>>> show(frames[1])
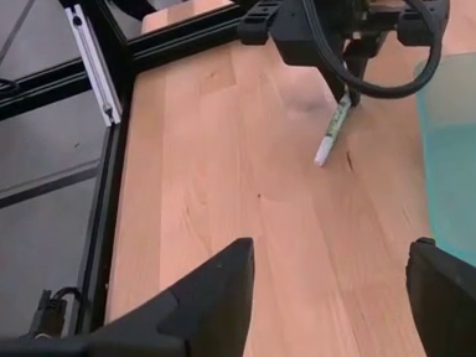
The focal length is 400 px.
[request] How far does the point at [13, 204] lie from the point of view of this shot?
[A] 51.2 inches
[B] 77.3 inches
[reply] B
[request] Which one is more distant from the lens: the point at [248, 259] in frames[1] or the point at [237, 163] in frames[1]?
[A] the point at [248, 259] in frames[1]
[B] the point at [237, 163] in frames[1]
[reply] B
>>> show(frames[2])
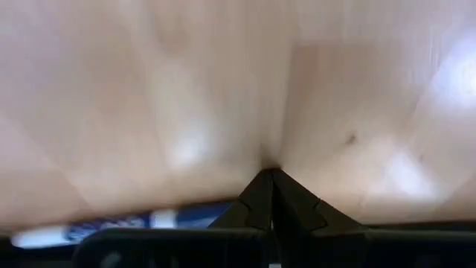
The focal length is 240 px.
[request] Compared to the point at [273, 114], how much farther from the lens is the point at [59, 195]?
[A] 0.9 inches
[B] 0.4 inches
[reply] A
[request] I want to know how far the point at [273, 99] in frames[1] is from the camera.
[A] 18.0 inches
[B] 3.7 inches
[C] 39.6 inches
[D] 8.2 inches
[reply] A
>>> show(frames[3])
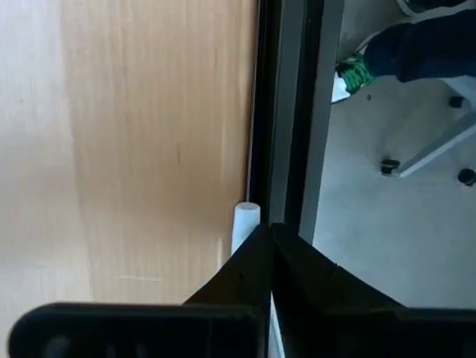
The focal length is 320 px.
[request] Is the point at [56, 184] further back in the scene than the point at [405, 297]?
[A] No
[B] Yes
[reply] A
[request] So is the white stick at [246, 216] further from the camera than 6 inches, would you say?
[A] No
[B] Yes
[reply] A
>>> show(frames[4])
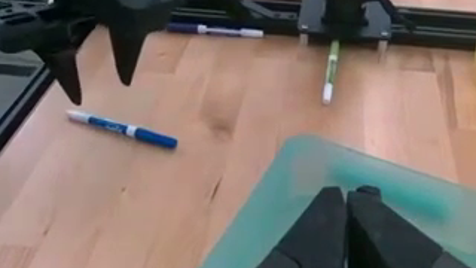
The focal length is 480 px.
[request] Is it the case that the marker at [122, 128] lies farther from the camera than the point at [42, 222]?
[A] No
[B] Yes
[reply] B
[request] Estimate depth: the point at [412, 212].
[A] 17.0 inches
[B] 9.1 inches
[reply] A
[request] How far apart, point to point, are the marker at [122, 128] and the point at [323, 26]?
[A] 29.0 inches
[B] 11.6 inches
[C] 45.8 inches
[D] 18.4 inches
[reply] B
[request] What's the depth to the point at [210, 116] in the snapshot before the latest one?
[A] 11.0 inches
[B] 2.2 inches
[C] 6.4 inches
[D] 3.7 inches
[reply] D
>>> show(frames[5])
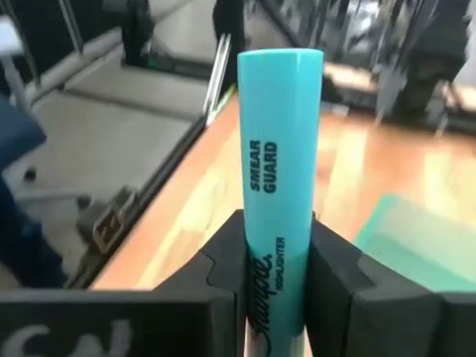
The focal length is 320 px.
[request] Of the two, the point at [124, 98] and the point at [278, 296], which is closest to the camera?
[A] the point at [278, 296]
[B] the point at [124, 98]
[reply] A
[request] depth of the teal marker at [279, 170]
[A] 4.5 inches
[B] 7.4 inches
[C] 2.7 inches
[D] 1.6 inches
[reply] C
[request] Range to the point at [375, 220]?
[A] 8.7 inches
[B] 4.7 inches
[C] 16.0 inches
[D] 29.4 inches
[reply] C
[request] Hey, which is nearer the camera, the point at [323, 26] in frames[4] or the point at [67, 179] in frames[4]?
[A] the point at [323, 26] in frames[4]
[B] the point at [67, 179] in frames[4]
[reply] B
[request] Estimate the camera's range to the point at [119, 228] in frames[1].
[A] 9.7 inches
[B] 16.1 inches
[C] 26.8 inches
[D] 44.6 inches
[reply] B
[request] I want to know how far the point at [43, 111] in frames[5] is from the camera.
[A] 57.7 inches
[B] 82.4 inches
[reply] B
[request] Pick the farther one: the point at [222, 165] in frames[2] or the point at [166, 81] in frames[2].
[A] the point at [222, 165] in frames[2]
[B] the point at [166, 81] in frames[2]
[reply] A
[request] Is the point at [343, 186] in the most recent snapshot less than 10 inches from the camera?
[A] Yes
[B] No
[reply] B
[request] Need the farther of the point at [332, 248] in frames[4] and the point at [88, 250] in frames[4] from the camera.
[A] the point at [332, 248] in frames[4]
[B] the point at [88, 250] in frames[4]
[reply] B
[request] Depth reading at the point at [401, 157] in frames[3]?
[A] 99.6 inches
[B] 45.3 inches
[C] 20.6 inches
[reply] B
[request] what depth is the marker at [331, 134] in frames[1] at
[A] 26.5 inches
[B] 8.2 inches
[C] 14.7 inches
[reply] C
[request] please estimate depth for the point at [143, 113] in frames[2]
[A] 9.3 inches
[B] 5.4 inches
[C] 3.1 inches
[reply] C
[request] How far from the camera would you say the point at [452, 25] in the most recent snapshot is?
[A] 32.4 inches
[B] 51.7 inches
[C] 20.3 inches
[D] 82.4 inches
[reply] C
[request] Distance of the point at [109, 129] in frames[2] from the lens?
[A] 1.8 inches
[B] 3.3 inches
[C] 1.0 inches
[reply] B
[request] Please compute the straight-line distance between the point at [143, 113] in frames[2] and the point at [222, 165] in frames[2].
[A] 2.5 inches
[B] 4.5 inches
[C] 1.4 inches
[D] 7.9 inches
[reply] C
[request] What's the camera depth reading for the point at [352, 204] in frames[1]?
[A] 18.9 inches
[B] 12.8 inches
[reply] B
